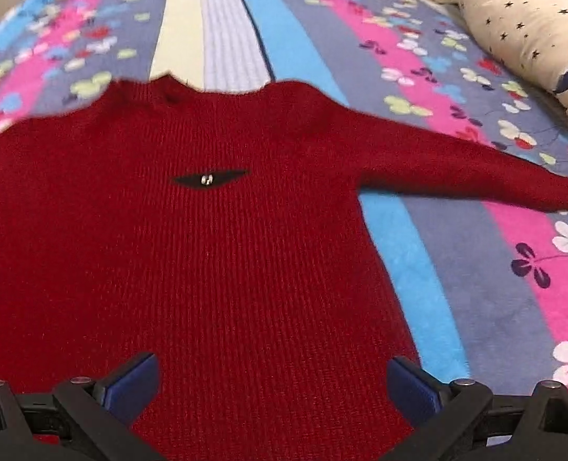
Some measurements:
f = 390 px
**dist pixel (85, 74) to pixel (208, 365)?
Options: 1156 millimetres | 2286 millimetres | 585 millimetres**
585 millimetres

**dist pixel (428, 36) to pixel (367, 324)?
Options: 136 millimetres | 251 millimetres | 461 millimetres | 847 millimetres**
847 millimetres

**dist pixel (243, 77) to pixel (119, 267)?
Options: 396 millimetres | 159 millimetres | 100 millimetres | 251 millimetres**
396 millimetres

